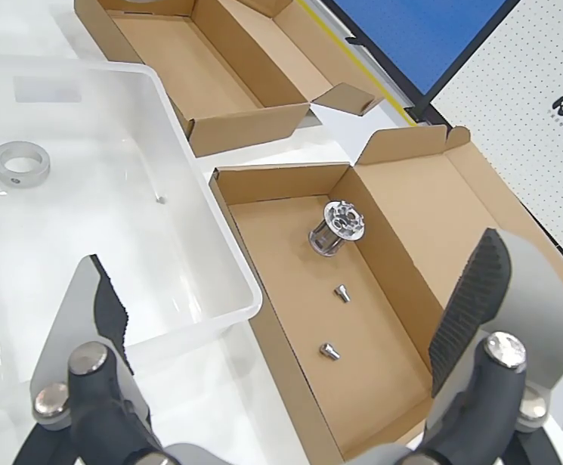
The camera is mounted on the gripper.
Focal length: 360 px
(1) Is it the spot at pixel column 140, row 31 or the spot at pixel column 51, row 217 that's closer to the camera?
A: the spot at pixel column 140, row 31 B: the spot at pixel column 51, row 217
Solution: B
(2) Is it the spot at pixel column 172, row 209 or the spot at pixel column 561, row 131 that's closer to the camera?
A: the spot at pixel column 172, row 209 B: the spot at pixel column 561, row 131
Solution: A
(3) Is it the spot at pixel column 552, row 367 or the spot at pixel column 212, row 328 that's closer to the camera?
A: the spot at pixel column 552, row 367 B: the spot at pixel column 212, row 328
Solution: A
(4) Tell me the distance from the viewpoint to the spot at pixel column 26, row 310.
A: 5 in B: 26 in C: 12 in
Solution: C
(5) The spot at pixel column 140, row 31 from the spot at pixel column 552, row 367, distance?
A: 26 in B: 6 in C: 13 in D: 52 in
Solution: A
